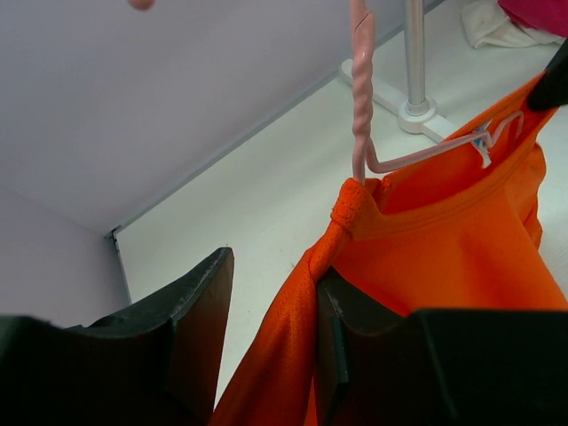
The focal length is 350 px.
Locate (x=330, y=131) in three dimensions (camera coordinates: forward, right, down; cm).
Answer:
(61.8, 8.9, -15.5)

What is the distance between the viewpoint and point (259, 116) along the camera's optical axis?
0.693 meters

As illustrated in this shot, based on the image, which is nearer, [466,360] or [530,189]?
[466,360]

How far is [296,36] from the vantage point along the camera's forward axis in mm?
604

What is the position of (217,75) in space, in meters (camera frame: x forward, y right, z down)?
(0.595, -0.108, -0.246)

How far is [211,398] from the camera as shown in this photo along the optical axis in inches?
4.33

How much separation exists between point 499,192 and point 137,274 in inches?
23.78

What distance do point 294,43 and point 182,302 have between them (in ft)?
2.042

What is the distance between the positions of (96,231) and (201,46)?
0.437m

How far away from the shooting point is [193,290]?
9.8cm

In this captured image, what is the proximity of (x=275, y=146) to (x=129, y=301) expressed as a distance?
39.6 centimetres

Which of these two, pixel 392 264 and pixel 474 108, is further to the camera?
pixel 474 108

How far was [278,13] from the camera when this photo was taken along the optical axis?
562 mm

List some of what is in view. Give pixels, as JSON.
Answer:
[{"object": "pale pink hanger", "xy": [359, 98]}]

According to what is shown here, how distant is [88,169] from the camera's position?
616 mm

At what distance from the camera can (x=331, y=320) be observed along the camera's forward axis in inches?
3.07

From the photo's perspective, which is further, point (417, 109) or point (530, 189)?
point (417, 109)

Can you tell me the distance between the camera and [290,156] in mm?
630
